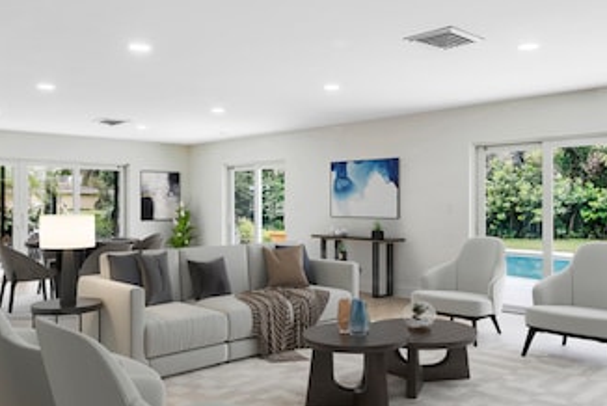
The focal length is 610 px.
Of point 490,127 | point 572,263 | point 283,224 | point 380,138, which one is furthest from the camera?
point 283,224

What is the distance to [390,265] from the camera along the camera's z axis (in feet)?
26.3

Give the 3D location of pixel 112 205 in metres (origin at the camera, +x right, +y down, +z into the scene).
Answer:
(-3.41, 0.06, 11.29)

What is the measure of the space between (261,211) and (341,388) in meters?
7.02

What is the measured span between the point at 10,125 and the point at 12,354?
7428 millimetres

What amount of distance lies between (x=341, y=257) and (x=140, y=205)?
446cm

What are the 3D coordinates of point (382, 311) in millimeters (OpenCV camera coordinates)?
(907, 1232, 6875)

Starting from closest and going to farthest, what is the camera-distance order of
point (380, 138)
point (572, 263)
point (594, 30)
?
1. point (594, 30)
2. point (572, 263)
3. point (380, 138)

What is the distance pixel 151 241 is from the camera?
26.8 ft

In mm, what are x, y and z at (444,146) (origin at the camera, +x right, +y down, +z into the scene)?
(1754, -702, 7521)

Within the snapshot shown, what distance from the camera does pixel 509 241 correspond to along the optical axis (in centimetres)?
700

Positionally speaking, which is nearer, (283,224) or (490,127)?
(490,127)

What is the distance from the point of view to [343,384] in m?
4.03

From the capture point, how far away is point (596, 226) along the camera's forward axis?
20.1 ft

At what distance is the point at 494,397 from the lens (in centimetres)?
380

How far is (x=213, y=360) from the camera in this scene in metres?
4.68

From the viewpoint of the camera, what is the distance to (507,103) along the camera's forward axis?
683 centimetres

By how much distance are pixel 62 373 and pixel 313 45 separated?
3246 millimetres

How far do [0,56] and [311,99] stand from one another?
10.1 ft

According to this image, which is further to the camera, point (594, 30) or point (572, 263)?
point (572, 263)

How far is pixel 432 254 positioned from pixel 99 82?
4329 mm

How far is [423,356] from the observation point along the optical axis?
15.5 ft

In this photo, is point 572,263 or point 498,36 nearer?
point 498,36
